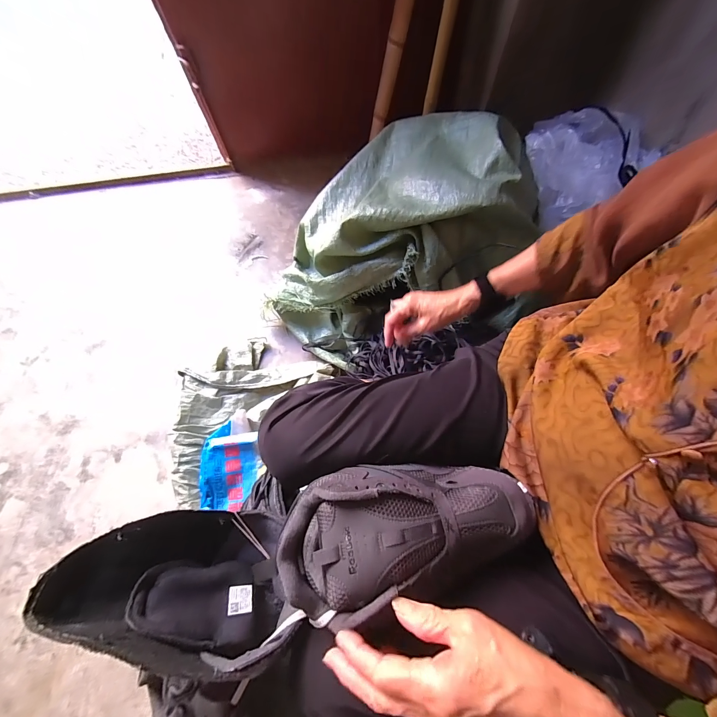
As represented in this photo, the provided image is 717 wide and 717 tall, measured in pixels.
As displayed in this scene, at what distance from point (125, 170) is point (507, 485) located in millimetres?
1526

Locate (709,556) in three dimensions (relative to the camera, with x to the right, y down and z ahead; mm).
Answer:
(239, 134, 215)

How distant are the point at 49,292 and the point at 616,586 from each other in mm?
1392

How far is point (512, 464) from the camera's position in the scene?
32.5 cm

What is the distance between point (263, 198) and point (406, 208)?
0.63 meters

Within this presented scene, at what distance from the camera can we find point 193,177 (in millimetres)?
1082

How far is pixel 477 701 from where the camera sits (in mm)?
198

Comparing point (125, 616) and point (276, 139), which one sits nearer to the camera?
point (125, 616)

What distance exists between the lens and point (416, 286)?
2.370ft

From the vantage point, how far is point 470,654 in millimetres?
216

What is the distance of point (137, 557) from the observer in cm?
31.6

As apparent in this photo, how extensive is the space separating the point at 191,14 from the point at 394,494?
1.11 m

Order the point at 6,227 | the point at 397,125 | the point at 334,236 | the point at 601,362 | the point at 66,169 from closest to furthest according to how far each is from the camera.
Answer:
the point at 601,362, the point at 334,236, the point at 397,125, the point at 6,227, the point at 66,169

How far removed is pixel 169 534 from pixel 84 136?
64.55 inches

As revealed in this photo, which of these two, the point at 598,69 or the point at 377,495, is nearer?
the point at 377,495

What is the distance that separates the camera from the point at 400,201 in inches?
26.08

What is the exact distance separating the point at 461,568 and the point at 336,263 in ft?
2.03

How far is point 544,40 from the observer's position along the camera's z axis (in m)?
0.77

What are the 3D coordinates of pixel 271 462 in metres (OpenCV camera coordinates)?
(-0.094, 0.113, 0.343)

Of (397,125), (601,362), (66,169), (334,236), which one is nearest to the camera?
(601,362)

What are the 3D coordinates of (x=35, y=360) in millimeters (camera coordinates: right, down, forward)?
(-886, 5, 866)

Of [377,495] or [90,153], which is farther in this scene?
[90,153]

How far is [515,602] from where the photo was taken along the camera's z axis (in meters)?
0.29
